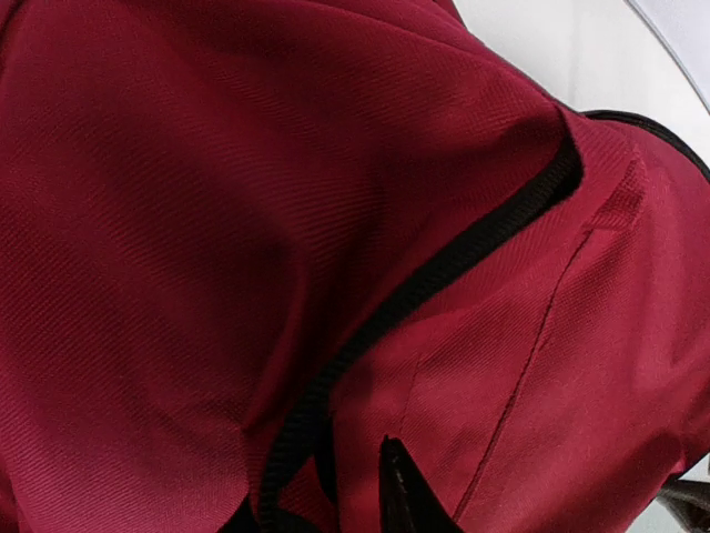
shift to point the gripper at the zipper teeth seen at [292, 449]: left 1.3 cm, up 1.3 cm
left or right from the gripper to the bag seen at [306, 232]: left
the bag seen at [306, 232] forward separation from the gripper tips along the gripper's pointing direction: 2.5 cm
